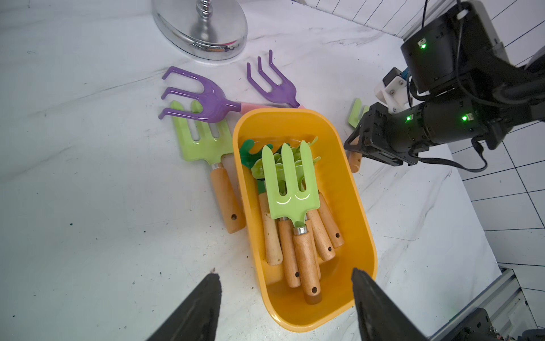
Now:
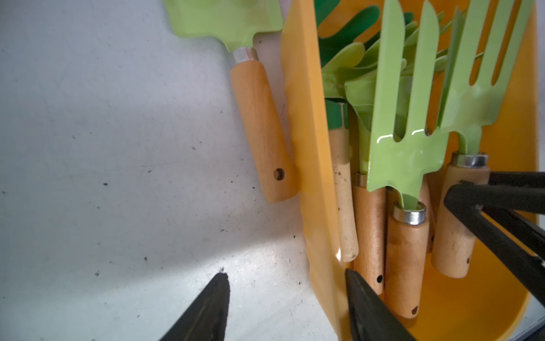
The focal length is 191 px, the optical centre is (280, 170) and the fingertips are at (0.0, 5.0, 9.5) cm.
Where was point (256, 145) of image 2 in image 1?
[222, 204]
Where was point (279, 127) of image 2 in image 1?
[233, 195]
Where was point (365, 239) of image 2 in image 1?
[285, 250]
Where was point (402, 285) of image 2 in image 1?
[302, 272]
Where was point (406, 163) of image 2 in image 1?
[292, 205]
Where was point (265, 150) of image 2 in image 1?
[226, 206]
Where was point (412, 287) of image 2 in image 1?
[307, 272]
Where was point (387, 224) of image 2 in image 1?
[293, 239]
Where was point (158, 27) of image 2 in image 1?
[177, 157]
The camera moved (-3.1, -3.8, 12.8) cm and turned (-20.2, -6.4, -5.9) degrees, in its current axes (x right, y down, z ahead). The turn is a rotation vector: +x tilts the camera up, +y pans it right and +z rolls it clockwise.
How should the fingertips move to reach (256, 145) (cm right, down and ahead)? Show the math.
Match in image 1: (222, 204)
Lens distortion: small, but non-square pixels can throw off triangulation
Estimated depth ≈ 11.4 cm
Right of the camera = (x - centre x) * depth / focal length = (256 - 280) * 11.4 / 191 = -1.4 cm
Down from the camera = (y - centre y) * depth / focal length = (145 - 170) * 11.4 / 191 = -1.5 cm
From the fingertips = (right, down, depth) - fingertips = (-1.4, -1.5, 11.4) - (0.0, 5.0, 9.5) = (-1.4, -6.5, 1.9) cm
If I closed now, would that point be between the fingertips? no
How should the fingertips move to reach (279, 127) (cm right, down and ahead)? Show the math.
Match in image 1: (233, 195)
Lens distortion: small
Corrected for the turn = (233, 195) rotated by (20.2, 6.4, 5.9) degrees = (256, 123)
Disparity in x = 256 - 279 = -23 px
Pixels from centre = 256 - 280 = -24 px
Depth = (focal length * move right - pixels from centre * move ahead) / disparity = (191 * (-3.1) - (-24) * 12.8) / (-23) = (-592.1 - (-307.2)) / (-23) = -284.9 / (-23) = 12.4 cm
Right of the camera = (x - centre x) * depth / focal length = (279 - 280) * 12.4 / 191 = -0.1 cm
Down from the camera = (y - centre y) * depth / focal length = (127 - 170) * 12.4 / 191 = -2.8 cm
From the fingertips = (right, down, depth) - fingertips = (-0.1, -2.8, 12.4) - (0.0, 5.0, 9.5) = (-0.1, -7.8, 2.9) cm
If I closed now, would that point be between the fingertips? no
